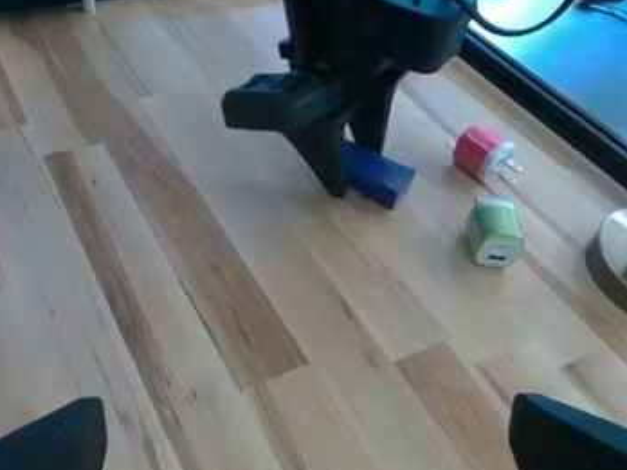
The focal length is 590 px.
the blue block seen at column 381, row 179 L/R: Right
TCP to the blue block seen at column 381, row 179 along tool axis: 0.326 m
